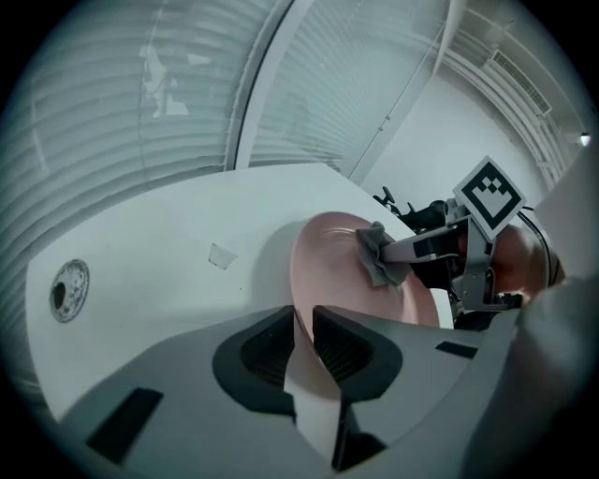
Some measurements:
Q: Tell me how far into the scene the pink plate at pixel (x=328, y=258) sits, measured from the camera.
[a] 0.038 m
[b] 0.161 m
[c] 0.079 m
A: b
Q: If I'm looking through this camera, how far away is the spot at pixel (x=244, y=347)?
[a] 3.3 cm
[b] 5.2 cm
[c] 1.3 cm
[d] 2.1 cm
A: b
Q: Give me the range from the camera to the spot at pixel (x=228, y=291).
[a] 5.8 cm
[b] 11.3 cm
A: b
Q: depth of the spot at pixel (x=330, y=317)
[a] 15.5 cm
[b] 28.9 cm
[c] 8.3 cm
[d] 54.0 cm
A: c
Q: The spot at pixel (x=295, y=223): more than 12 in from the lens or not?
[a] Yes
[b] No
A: b
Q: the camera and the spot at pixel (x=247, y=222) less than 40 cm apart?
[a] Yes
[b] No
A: a
